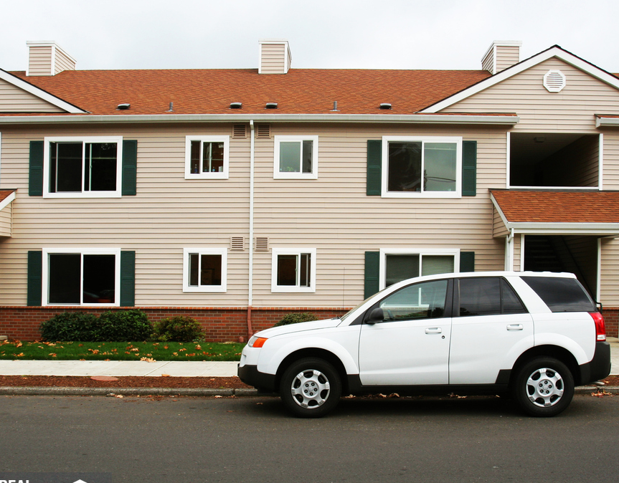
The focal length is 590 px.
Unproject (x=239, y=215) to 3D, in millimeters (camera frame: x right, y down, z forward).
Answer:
(-1809, -675, 15133)

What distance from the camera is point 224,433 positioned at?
256 inches

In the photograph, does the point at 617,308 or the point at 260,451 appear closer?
the point at 260,451

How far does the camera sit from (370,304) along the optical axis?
7266 mm

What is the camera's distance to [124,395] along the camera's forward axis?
876 centimetres

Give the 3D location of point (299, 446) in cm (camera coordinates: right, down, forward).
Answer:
(-10, 208, 593)

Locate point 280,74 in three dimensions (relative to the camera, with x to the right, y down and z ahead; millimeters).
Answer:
(-962, -5635, 19748)

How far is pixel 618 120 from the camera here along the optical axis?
581 inches

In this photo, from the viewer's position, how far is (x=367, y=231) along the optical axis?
49.1 feet

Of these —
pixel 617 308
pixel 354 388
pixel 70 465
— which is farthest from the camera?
pixel 617 308

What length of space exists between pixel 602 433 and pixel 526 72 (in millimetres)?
11214

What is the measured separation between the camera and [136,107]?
1591 centimetres

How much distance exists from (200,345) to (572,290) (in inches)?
331

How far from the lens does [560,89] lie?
15.2m

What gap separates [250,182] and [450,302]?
8.79 metres

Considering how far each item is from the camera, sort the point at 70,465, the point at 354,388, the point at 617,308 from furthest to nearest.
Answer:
the point at 617,308
the point at 354,388
the point at 70,465

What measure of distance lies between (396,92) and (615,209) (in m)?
6.86

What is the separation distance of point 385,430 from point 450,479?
5.73ft

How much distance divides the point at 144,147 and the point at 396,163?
6564mm

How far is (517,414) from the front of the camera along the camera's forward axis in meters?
7.31

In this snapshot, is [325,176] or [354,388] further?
[325,176]

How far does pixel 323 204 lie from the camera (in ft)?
49.4

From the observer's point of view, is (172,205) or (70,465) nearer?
(70,465)
